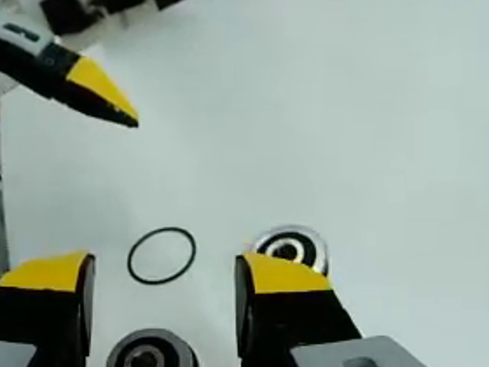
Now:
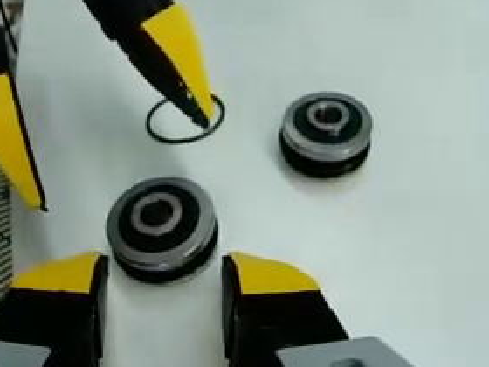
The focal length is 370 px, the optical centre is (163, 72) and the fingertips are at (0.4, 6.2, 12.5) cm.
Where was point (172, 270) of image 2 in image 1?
out of view
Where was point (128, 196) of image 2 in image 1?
[119, 348]
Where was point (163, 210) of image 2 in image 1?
[149, 362]
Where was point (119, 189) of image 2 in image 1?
[113, 343]
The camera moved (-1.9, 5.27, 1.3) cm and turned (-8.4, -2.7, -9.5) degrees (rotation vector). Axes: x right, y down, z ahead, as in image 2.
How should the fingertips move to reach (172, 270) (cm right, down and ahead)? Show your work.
Match in image 1: out of view, so can't triangulate
Estimated depth ≈ 11.4 cm
Right of the camera ≈ 0.3 cm
Down from the camera ≈ 6.8 cm
From the fingertips = (right, down, depth) − fingertips = (0.3, 6.8, 11.4) − (0.4, 6.2, 12.5) = (-0.1, 0.6, -1.1) cm
Would closing now pinch that exact spot? yes
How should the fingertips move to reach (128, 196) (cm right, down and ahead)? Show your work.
Match in image 1: (119, 348)
Lens distortion: too large to triangulate
Estimated depth ≈ 14.1 cm
Right of the camera ≈ -1.4 cm
Down from the camera ≈ 4.9 cm
From the fingertips = (right, down, depth) − fingertips = (-1.4, 4.9, 14.1) − (0.4, 6.2, 12.5) = (-1.8, -1.3, 1.6) cm
Would closing now pinch that exact spot? no
